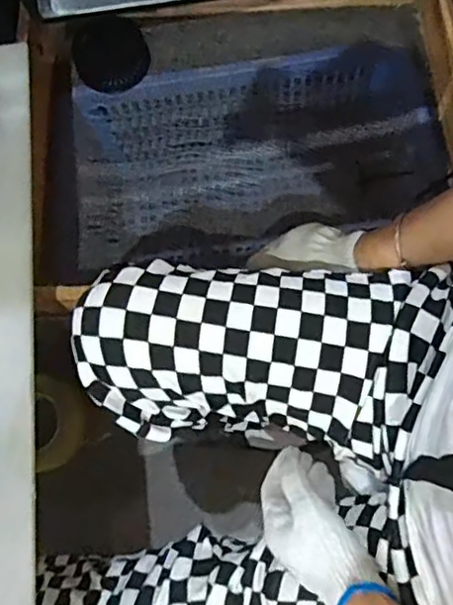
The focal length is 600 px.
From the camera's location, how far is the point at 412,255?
0.53 meters

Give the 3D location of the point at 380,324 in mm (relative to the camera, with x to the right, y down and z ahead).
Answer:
(127, 15, 498)

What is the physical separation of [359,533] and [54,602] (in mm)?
339

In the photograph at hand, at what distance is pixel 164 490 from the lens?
0.89 m

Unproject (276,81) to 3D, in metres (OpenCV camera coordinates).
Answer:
(0.069, -0.307, 0.799)

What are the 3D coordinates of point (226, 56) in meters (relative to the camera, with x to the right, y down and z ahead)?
(-0.001, -0.342, 0.799)

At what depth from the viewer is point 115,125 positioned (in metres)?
0.83

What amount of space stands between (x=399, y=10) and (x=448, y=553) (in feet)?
2.32

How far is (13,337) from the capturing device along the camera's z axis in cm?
56.0

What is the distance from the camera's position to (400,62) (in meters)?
0.76

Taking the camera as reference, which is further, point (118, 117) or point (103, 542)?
point (103, 542)

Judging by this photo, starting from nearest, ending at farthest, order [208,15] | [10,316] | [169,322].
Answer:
1. [169,322]
2. [10,316]
3. [208,15]

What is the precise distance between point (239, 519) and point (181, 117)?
574 mm

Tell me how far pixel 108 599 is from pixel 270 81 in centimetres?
64.4

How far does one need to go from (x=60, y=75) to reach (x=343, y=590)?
679 millimetres

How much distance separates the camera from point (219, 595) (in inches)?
23.13

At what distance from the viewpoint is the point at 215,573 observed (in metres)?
0.60

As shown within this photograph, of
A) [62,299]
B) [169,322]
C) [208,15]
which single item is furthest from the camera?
[208,15]

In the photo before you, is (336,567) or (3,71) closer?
(336,567)

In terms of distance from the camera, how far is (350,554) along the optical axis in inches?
19.89

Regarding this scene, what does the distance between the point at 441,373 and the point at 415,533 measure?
122 millimetres

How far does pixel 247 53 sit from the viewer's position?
808 mm

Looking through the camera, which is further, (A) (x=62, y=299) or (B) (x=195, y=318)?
(A) (x=62, y=299)
